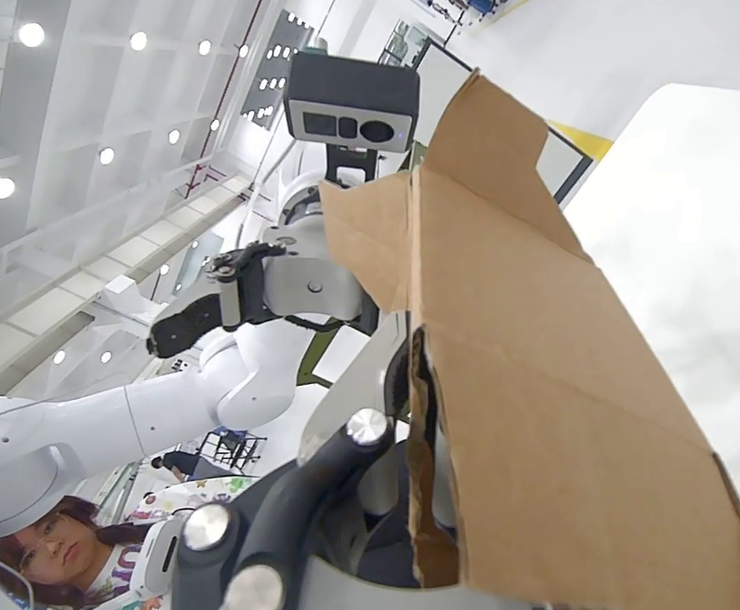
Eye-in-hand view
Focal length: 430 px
Operator: What margin of depth does pixel (191, 26) have over pixel (609, 409)?
[A] 1046 centimetres
[B] 1471 centimetres
[C] 744 centimetres
[D] 529 centimetres
Robot: D
Operator: Depth-wise, which is further back, pixel (688, 180) or pixel (305, 569)?
[A] pixel (688, 180)
[B] pixel (305, 569)
Robot: A
Operator: Find which of pixel (151, 251) and pixel (739, 215) lies farther from the camera.
[A] pixel (151, 251)
[B] pixel (739, 215)
Robot: A
Operator: How far into the scene is pixel (97, 259), counting from the camera?
[A] 570 centimetres
[B] 1069 centimetres
Robot: A
Operator: what is distance between pixel (97, 259) and pixel (191, 26)
[A] 527 centimetres
[B] 312 centimetres
Robot: B
